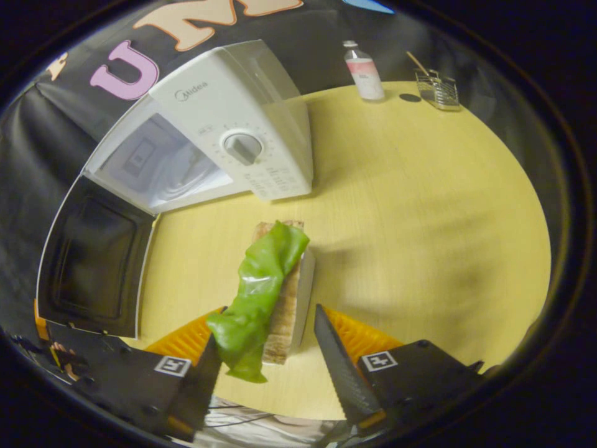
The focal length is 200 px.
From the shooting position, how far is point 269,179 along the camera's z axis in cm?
25.4

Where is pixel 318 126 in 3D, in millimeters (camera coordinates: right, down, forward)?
(47, -225, 362)

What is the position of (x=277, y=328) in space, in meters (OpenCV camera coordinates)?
(-0.013, 0.084, 0.123)

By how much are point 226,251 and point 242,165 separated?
161mm

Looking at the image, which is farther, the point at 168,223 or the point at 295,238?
the point at 168,223

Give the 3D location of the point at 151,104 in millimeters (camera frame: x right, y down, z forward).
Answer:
(-156, -158, 137)

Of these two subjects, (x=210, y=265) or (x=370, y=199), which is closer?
(x=370, y=199)

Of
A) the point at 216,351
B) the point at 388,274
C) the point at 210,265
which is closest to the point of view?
the point at 216,351

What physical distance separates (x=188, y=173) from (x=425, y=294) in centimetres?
48.6

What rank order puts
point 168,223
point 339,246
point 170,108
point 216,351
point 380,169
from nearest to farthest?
1. point 216,351
2. point 170,108
3. point 339,246
4. point 380,169
5. point 168,223

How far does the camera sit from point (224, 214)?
343 millimetres

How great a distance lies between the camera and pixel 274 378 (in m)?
0.179

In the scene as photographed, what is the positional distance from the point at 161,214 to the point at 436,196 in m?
0.582

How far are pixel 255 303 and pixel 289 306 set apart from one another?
2.6 centimetres

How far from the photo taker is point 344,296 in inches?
8.43

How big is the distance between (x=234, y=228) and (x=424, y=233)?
0.933 feet

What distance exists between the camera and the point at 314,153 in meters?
0.330

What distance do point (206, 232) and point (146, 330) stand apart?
11.70 inches

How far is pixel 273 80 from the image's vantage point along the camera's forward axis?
18.8cm

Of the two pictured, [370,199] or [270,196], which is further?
[270,196]

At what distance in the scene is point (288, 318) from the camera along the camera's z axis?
126 mm

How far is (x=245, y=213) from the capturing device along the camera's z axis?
32.6cm

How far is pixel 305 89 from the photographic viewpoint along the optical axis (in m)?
0.428
